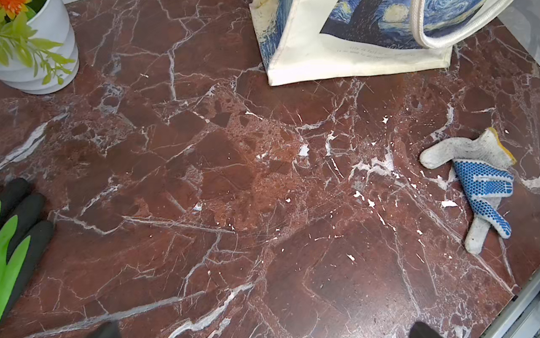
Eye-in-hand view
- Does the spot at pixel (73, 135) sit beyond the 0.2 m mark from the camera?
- yes
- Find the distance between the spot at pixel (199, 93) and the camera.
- 42.7 cm
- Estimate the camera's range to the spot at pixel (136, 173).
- 37.0 cm
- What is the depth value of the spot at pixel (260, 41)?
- 47.1 cm
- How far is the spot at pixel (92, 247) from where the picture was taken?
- 33.2 cm
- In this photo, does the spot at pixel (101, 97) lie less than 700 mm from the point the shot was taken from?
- yes
